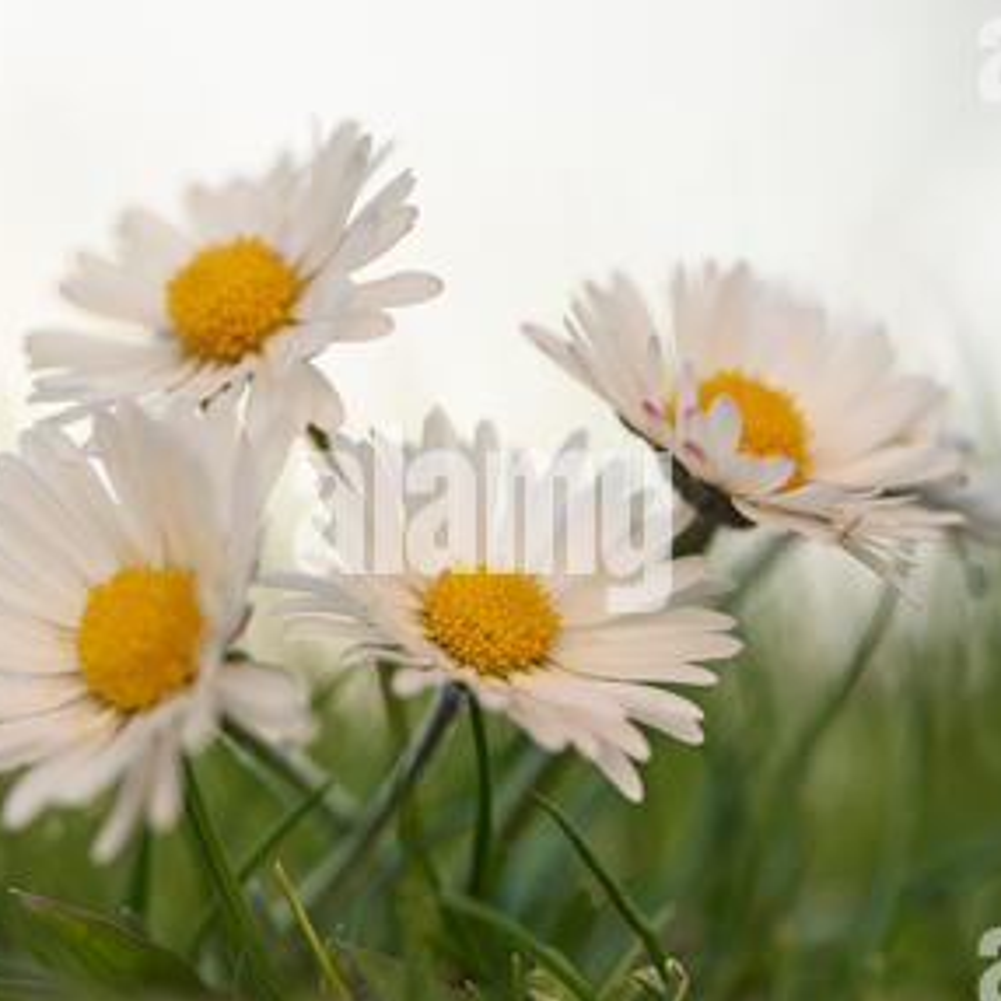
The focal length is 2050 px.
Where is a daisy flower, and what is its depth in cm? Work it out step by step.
Location: (516, 596)
Endpoints: (327, 509), (705, 684)
Size in the image = √((705 - 327)² + (684 - 509)²) = 417 px
True size ≈ 2.3 cm
Distance from the camera = focal length × true size / size in the image = 2050 × 2.3 / 417 = 11.3 cm
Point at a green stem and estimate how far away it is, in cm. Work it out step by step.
Location: (229, 887)
Endpoints: (183, 761), (274, 999)
Size in the image = √((274 - 183)² + (999 - 761)²) = 255 px
True size ≈ 1.3 cm
Distance from the camera = focal length × true size / size in the image = 2050 × 1.3 / 255 = 10.5 cm
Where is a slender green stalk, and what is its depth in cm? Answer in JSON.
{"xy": [635, 922], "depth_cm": 10.9}
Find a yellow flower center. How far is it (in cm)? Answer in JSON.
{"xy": [138, 635], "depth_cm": 10.3}
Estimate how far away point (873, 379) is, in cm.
13.0
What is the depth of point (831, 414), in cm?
13.0
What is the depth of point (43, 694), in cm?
10.5
